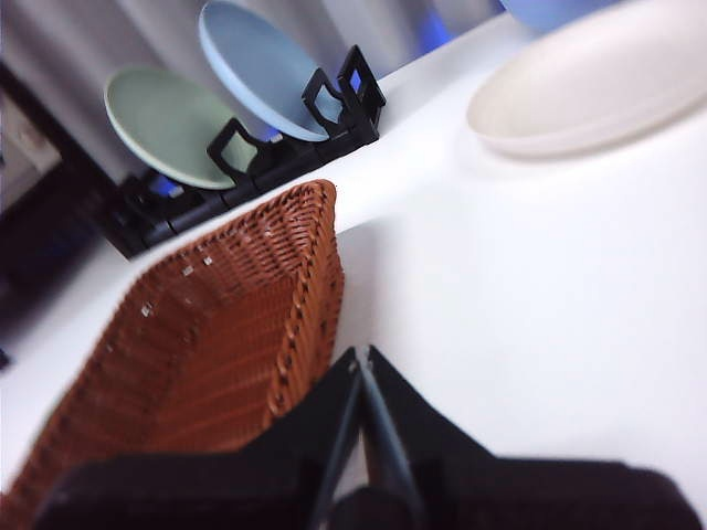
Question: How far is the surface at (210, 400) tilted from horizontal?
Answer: about 2°

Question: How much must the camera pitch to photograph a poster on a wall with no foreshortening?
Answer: about 30°

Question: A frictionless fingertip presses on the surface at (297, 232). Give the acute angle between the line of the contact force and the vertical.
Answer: about 82°

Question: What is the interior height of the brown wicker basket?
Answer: about 5.8 cm

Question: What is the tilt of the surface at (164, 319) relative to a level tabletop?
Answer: about 77°

